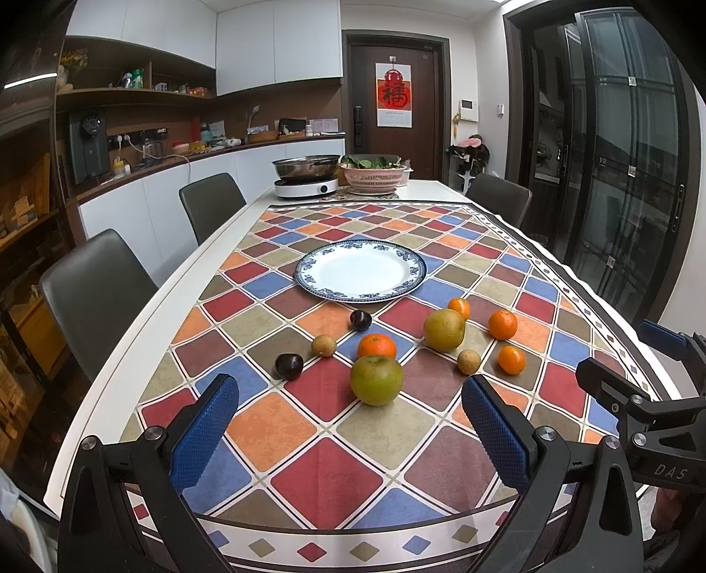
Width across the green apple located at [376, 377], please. 4.6 cm.
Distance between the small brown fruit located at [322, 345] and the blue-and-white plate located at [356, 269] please 20.7 cm.
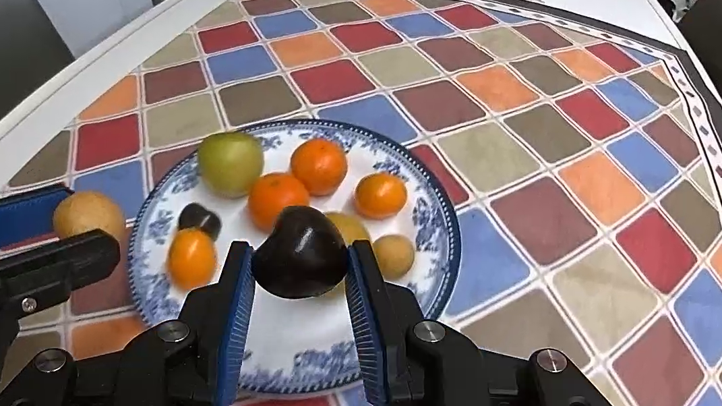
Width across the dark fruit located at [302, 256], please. 2.4 cm.
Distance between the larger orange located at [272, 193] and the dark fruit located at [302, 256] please 15.8 cm.
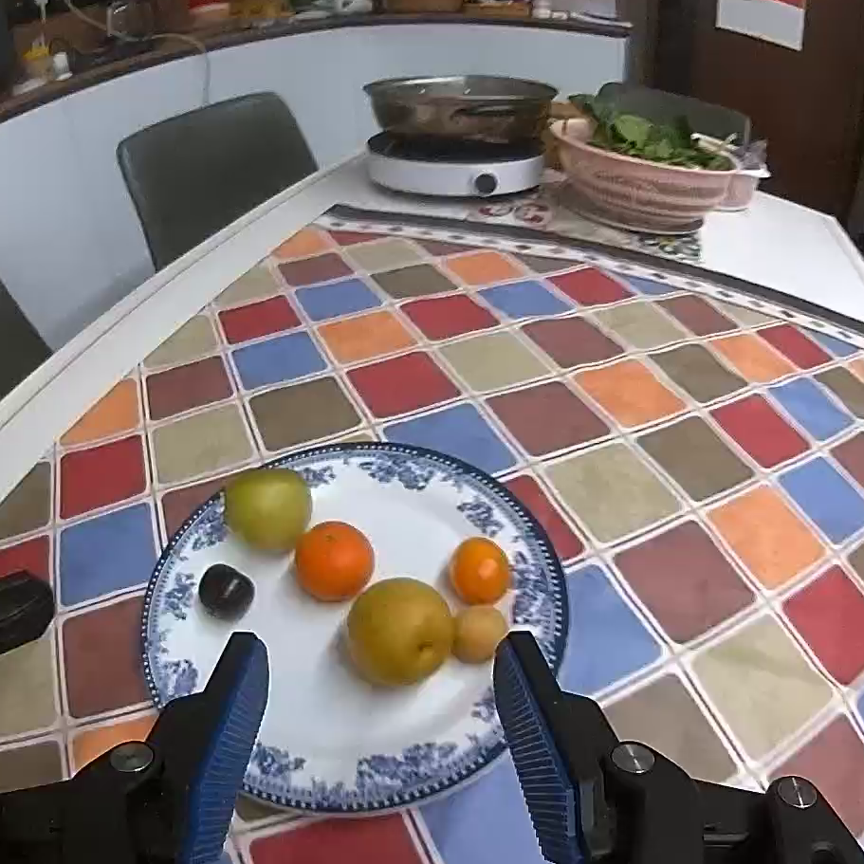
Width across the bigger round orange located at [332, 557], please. 3.9 cm.
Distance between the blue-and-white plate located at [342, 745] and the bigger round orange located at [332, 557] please 9.1 cm.
